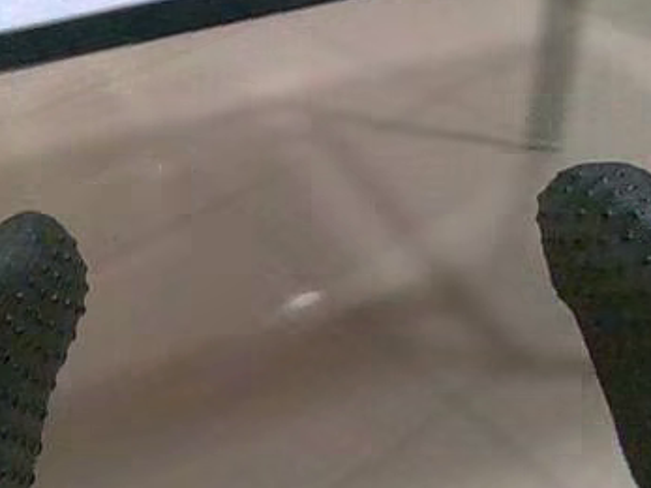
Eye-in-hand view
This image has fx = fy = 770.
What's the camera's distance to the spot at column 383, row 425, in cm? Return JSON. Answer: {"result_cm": 92.5}
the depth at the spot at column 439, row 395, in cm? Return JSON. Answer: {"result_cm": 94.7}
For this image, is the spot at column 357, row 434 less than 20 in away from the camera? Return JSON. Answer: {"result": false}
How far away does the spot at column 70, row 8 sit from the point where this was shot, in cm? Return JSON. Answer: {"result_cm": 31.9}
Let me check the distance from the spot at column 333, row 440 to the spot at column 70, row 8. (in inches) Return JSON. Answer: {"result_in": 27.1}
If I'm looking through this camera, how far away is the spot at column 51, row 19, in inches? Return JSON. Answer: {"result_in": 12.3}
